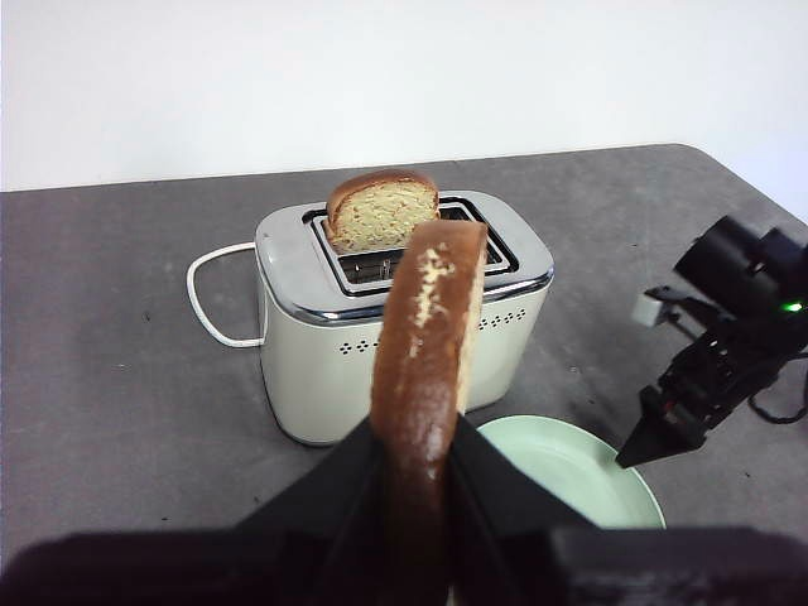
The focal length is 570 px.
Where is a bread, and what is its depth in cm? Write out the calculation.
Location: (376, 207)
Edge pixels: (329, 216), (437, 203)
Size in the image = √((437 − 329)² + (216 − 203)²) = 109 px
Actual size ≈ 9.5 cm
Distance = focal length × actual size ÷ size in the image = 570 × 9.5 ÷ 109 = 49.7 cm
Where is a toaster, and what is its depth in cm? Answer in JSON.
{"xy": [321, 297], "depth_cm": 42.8}
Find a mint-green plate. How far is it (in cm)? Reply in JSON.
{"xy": [559, 455], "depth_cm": 55.5}
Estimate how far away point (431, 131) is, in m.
0.950
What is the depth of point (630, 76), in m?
1.021
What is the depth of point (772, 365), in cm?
42.6
